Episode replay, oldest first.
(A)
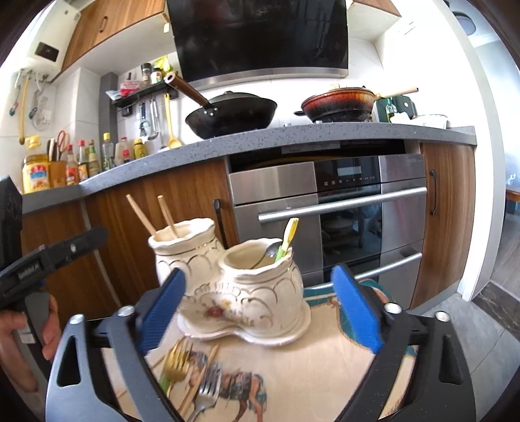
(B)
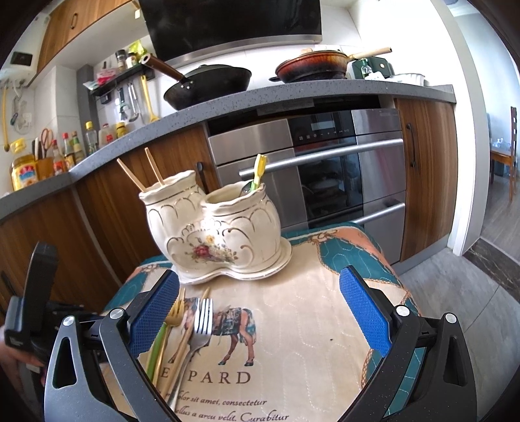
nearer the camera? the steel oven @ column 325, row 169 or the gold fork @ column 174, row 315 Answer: The gold fork
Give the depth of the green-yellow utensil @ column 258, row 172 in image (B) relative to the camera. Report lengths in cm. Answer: 22.2 cm
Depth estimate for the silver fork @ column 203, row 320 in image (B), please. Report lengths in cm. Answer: 20.7 cm
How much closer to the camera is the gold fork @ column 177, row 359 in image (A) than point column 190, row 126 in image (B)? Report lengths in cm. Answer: 23.3 cm
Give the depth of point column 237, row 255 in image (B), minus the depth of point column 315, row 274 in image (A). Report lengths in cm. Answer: -29.0 cm
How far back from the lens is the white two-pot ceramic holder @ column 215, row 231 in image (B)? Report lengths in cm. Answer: 22.0 cm
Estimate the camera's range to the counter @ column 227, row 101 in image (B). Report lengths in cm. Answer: 39.8 cm
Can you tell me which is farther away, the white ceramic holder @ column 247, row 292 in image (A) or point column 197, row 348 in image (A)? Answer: Point column 197, row 348 in image (A)
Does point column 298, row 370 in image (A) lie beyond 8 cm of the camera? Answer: Yes
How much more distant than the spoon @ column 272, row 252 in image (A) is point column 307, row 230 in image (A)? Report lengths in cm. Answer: 26.4 cm
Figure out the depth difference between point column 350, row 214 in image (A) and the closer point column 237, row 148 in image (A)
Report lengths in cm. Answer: 7.2 cm
